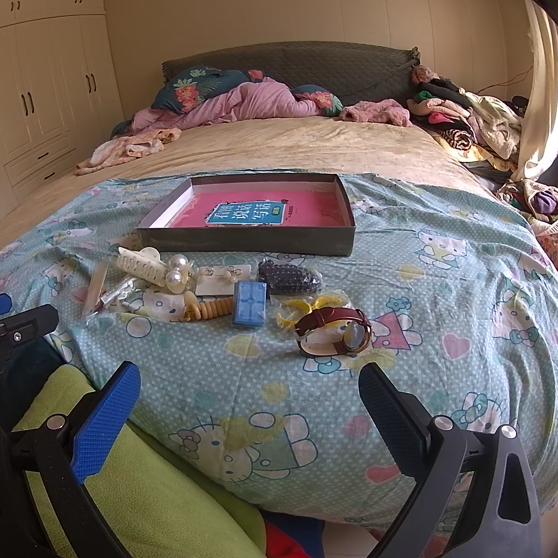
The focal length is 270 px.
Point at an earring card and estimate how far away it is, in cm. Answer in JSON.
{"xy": [223, 278], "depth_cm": 31.4}
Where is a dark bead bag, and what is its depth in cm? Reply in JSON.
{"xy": [289, 276], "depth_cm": 29.0}
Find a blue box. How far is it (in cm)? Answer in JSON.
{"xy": [250, 303], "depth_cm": 26.1}
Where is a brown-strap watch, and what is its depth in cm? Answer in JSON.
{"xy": [333, 336], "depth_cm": 25.6}
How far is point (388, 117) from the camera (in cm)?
114.2
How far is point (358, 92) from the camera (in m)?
1.484
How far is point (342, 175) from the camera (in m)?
0.545
